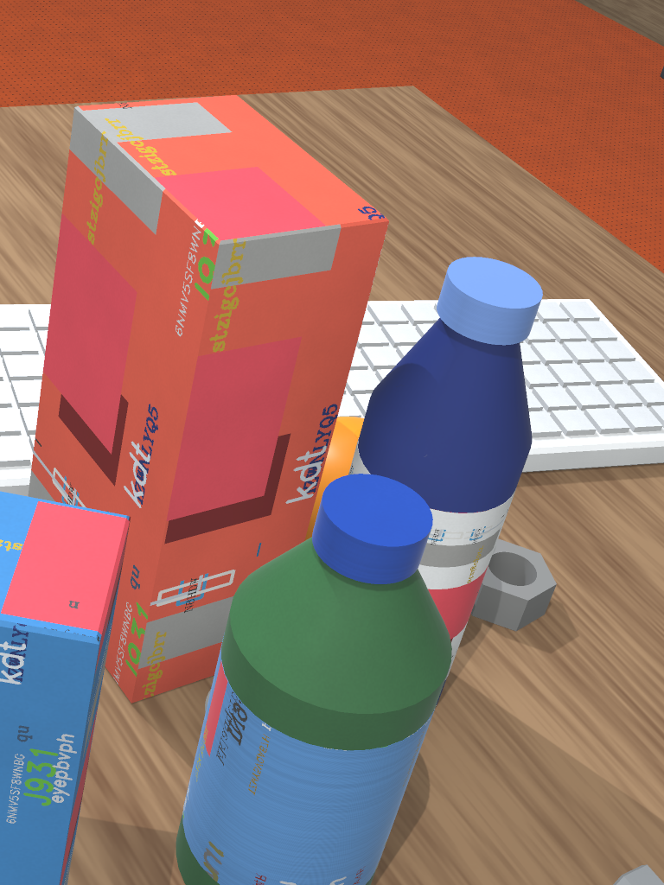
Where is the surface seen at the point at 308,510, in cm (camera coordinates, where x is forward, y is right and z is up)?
(49.5, -0.8, -2.3)

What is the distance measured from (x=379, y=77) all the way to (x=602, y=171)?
0.565 metres

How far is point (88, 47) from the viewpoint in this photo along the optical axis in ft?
10.179

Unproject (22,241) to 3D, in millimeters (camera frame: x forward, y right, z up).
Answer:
(740, -158, 102)

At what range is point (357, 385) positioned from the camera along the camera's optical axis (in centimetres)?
66.6

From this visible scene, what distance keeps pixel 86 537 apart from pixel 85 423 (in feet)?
0.658

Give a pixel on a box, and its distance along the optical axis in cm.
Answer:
(196, 359), 42.0 cm

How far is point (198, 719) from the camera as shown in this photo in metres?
0.503

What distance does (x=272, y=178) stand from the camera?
17.21 inches

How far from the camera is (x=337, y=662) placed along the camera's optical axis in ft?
1.248

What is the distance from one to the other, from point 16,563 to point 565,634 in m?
0.343

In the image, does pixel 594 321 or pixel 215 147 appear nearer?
pixel 215 147

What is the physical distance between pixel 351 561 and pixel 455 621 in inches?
5.10

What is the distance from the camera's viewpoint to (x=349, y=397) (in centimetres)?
65.6

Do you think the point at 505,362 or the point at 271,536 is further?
the point at 271,536

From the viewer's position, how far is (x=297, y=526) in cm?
49.7

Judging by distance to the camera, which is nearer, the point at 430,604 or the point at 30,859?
the point at 30,859

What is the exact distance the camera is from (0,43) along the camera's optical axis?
3017 millimetres
